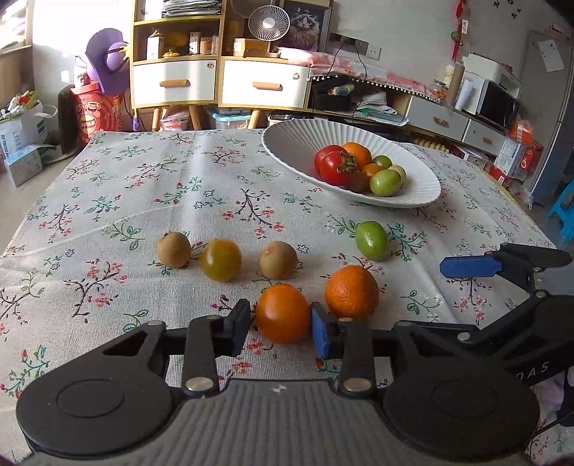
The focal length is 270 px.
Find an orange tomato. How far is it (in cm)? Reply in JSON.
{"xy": [282, 309], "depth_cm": 13.8}
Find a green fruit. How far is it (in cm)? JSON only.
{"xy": [371, 240], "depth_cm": 20.2}
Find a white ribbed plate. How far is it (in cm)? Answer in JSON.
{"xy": [293, 141], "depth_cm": 30.2}
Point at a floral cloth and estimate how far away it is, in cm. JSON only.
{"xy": [82, 275], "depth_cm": 15.8}
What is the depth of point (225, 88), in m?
0.94
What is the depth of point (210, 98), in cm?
96.3
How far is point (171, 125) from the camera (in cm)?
104.4
